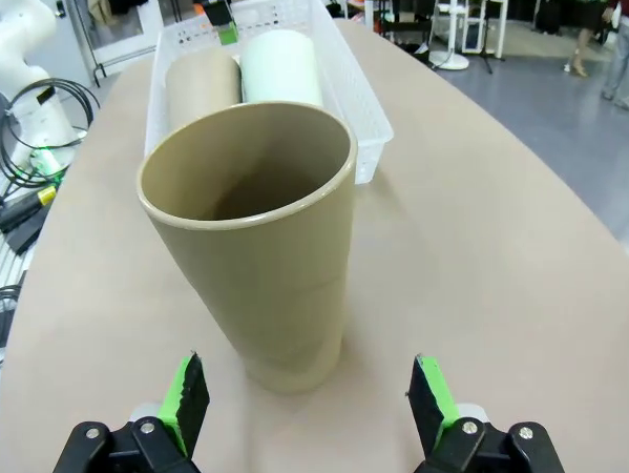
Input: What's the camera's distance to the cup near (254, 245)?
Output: 12.2 cm
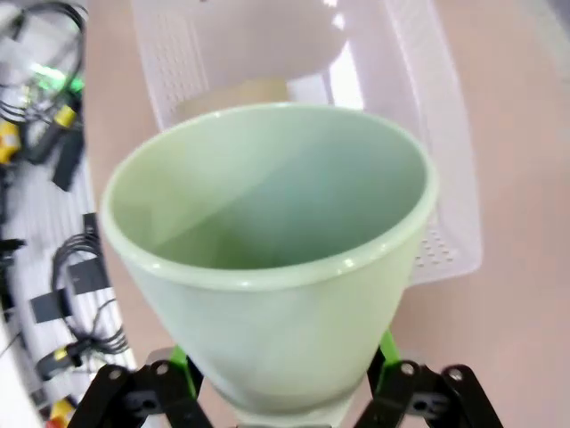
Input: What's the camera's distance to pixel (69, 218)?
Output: 54.7 cm
